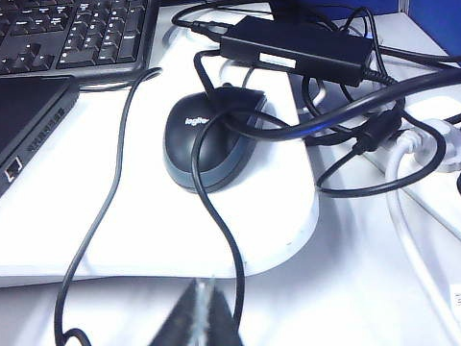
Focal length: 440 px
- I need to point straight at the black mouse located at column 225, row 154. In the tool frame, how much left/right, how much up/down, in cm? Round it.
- It's 1 cm to the left and 7 cm down.
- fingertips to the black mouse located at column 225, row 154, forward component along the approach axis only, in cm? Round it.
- Roughly 14 cm ahead of the tips.
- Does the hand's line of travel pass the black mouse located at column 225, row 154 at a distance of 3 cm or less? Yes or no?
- no
